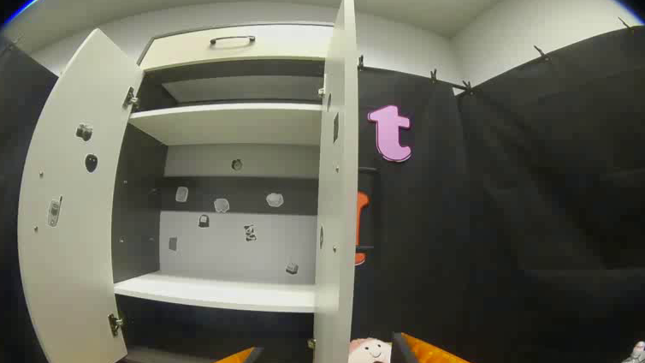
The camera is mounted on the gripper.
depth at the spot at (310,75) = 30.6 inches.
the spot at (209,67) depth = 26.8 inches.
the spot at (458,328) camera range = 39.5 inches.
lens-to-spot at (409,186) distance = 45.6 inches.
farther from camera (the spot at (375,145) vs the spot at (273,350)) = The spot at (375,145).
